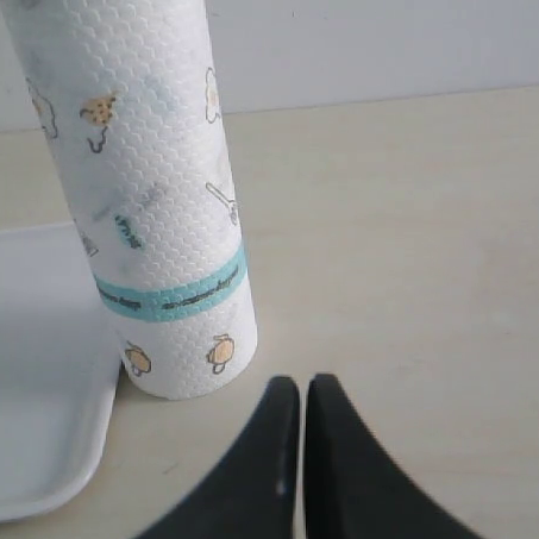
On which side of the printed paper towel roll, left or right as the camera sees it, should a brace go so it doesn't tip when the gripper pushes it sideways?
left

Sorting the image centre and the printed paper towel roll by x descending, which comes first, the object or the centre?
the centre

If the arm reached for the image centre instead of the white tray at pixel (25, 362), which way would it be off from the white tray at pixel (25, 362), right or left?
right

